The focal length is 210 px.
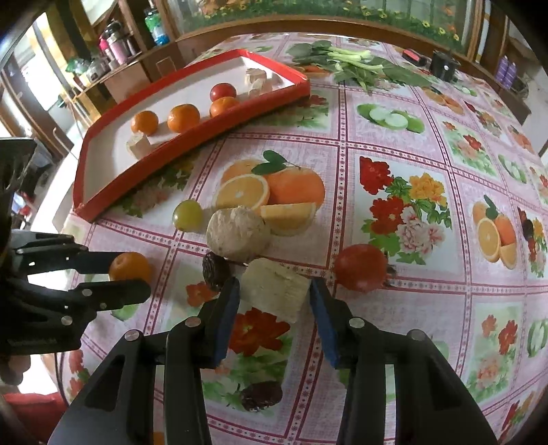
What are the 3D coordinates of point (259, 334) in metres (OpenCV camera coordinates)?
(-0.008, 0.067, 0.121)

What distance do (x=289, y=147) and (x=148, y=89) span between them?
0.271 metres

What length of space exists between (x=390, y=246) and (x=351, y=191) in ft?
0.173

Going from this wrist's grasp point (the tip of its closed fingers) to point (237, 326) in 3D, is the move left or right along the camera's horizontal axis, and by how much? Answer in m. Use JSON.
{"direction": "left", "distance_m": 0.024}

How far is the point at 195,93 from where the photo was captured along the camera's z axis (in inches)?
9.73

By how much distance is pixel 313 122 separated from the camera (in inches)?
7.68

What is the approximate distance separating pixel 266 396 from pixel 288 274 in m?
0.074

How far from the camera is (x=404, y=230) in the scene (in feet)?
0.447

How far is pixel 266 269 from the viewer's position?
114mm

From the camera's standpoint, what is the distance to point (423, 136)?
0.174 meters

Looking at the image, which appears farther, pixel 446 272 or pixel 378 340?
pixel 446 272

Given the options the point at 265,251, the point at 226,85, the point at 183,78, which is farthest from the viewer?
the point at 183,78

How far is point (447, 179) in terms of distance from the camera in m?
0.149

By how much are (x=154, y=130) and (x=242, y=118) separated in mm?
114

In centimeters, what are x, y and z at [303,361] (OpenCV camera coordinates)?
(2.0, 8.2, 11.0)

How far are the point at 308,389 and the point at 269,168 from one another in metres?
0.170

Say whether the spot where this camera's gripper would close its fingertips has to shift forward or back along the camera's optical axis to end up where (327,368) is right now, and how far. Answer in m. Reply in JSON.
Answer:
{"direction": "back", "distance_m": 0.023}

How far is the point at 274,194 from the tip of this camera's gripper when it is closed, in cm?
7.2

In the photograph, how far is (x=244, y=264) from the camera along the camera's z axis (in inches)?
5.62

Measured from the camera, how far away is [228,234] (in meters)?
0.124

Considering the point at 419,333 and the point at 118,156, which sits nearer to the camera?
the point at 419,333

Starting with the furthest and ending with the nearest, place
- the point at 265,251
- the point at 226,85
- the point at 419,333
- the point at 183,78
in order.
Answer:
the point at 183,78
the point at 226,85
the point at 265,251
the point at 419,333

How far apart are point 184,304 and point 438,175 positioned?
24.8 centimetres

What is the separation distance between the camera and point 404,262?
0.126 metres

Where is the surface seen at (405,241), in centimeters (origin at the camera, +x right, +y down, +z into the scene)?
(9.8, 1.0, 13.3)

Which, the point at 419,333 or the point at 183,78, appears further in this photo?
the point at 183,78

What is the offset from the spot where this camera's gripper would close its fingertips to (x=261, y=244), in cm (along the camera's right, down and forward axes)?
(-0.8, -2.6, 0.1)
